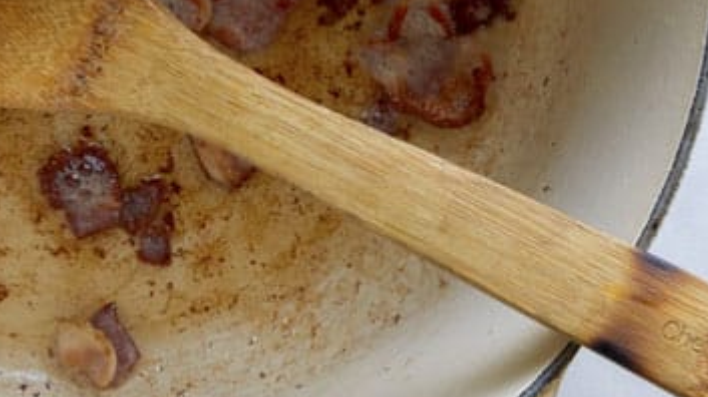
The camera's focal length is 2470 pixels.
The true length of the browned bacon bit @ [432, 79], not its pixel size, is 27 millimeters.
The true width of the browned bacon bit @ [432, 79] is 17 millimeters.
The camera depth at the browned bacon bit @ [432, 79] is 515 millimeters.
